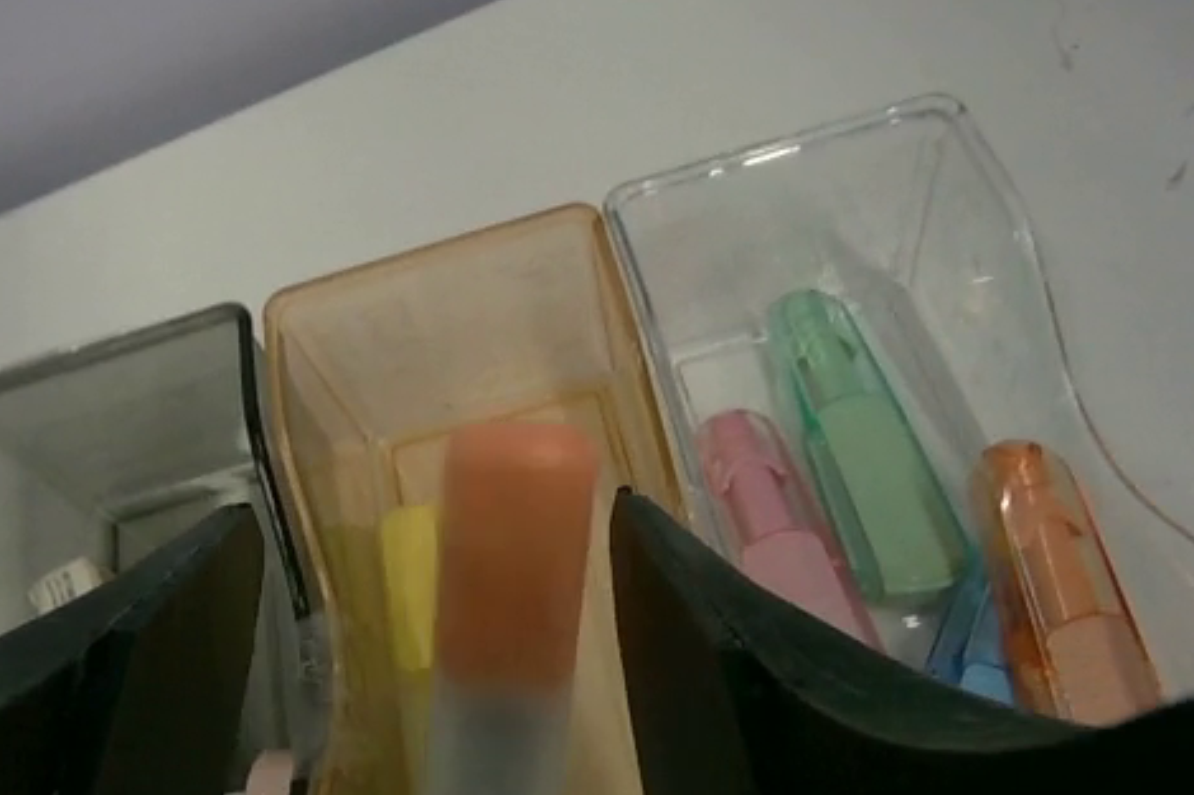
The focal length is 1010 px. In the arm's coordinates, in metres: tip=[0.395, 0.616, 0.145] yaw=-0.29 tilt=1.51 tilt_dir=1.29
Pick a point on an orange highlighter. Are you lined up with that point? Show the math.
Orange highlighter: pixel (1078, 656)
Spot straight below the gripper: (539, 734)
Offset right in the image ≈ 0.107 m
Offset up in the image ≈ -0.004 m
Image right, in the arm's axes = (cos(yaw), sin(yaw)) = (cos(-0.29), sin(-0.29)) = (0.958, -0.286)
Image up, in the arm's axes = (-sin(yaw), cos(yaw)) = (0.286, 0.958)
Move = offset right * image right + offset up * image up = 0.107 * (0.958, -0.286) + (-0.004) * (0.286, 0.958) = (0.101, -0.034) m
Goal = tip + move = (0.395, 0.616) + (0.101, -0.034) = (0.496, 0.582) m
Distance to move = sqrt(0.101^2 + (-0.034)^2) = 0.107 m
Lined up (within 0.02 m)? 0.107 >= 0.02, so no
